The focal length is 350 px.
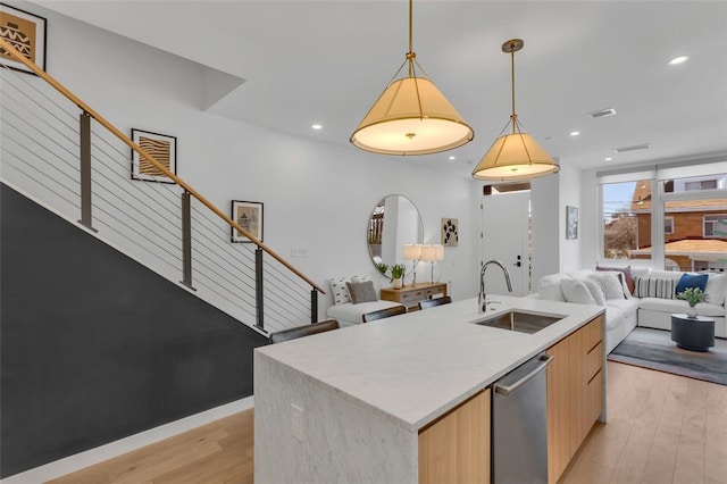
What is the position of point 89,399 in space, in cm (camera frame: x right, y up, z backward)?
(-174, -100, -223)

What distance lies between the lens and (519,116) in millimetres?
3855

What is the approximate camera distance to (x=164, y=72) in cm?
337

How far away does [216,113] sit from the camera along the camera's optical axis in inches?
144

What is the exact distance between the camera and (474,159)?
5812 millimetres

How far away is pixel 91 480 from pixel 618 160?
7768 mm

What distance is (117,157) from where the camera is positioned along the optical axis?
3094mm

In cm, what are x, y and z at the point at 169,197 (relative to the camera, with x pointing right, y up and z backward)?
(-186, 43, -338)

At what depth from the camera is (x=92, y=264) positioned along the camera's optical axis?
2209 millimetres

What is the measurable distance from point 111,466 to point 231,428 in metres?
0.74

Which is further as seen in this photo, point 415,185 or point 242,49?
point 415,185

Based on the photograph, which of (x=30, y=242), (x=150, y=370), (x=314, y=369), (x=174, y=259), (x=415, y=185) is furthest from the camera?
(x=415, y=185)

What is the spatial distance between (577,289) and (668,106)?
2.15 meters

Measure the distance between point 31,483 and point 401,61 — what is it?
361cm

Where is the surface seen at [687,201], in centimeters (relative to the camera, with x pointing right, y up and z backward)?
(548, 68, -594)

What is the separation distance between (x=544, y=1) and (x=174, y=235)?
343cm

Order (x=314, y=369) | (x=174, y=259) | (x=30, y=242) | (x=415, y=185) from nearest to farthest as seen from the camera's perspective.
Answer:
1. (x=314, y=369)
2. (x=30, y=242)
3. (x=174, y=259)
4. (x=415, y=185)

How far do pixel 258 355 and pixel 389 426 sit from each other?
0.82m

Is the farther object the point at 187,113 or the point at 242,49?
the point at 187,113

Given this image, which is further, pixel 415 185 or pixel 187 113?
pixel 415 185

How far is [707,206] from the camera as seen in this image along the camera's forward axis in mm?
5785

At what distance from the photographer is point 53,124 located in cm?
278

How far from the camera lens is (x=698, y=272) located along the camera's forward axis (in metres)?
5.80
